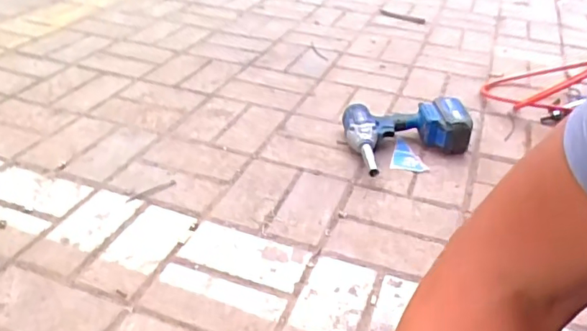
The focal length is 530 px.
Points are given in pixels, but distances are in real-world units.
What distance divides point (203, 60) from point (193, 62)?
1.15 inches

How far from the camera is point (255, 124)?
105.2 cm

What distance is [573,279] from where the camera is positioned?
0.254 m

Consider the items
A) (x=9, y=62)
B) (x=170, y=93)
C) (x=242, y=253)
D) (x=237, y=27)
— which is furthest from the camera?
(x=237, y=27)

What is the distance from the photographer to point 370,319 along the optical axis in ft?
2.236

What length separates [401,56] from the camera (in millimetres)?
1315

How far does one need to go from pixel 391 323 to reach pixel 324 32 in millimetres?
914

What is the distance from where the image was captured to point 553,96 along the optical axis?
1.123 m

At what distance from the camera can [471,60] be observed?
128.5 centimetres

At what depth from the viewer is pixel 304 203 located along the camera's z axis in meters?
0.872

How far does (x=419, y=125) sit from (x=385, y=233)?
288 millimetres

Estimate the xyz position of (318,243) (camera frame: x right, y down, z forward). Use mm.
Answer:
(37, 118, 794)

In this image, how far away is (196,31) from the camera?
1429mm

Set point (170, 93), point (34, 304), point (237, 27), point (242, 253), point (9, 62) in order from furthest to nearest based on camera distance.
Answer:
point (237, 27)
point (9, 62)
point (170, 93)
point (242, 253)
point (34, 304)

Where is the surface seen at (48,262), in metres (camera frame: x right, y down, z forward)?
(-0.346, 0.137, 0.742)

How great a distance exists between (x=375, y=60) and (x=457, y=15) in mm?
337

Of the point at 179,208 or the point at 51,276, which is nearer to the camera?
the point at 51,276

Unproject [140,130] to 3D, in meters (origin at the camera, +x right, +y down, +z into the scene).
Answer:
(-0.302, -0.069, 1.039)

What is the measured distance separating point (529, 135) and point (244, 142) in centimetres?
61.0

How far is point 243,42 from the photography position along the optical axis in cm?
135.8

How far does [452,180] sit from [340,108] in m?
0.312

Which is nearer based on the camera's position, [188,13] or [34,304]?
[34,304]

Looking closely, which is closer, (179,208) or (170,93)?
(179,208)
